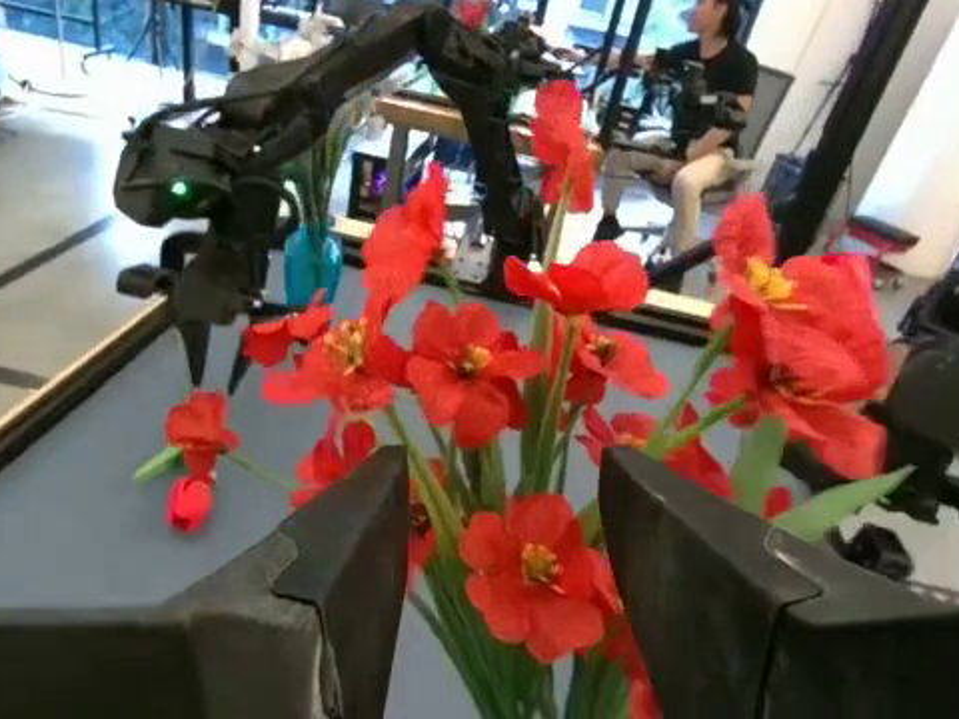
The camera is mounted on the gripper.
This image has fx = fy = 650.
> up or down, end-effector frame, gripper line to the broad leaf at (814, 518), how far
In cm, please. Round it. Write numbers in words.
down six centimetres
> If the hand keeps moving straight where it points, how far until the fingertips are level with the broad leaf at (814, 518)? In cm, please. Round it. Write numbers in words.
eight centimetres
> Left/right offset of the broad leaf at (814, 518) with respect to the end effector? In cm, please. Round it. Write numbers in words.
right eleven centimetres
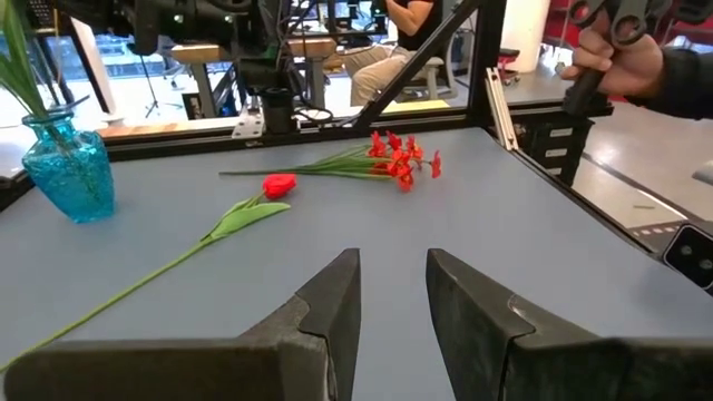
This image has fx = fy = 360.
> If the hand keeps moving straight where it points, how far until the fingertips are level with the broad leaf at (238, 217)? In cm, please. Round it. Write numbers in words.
twenty-nine centimetres
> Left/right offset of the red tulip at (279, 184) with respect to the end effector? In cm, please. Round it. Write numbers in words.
left eleven centimetres
